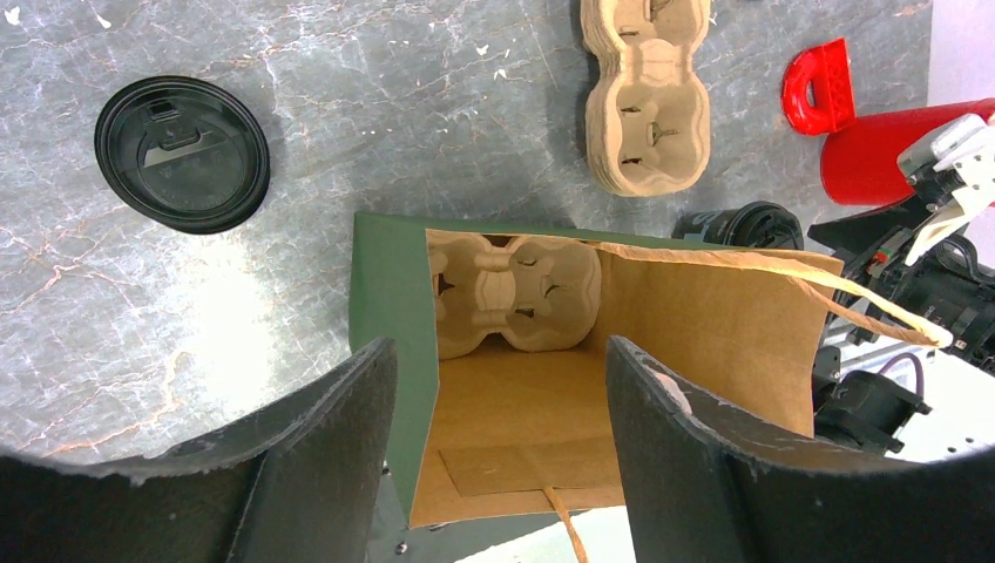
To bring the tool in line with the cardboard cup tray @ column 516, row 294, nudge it right.
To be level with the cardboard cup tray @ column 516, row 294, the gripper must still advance 19.7 cm.
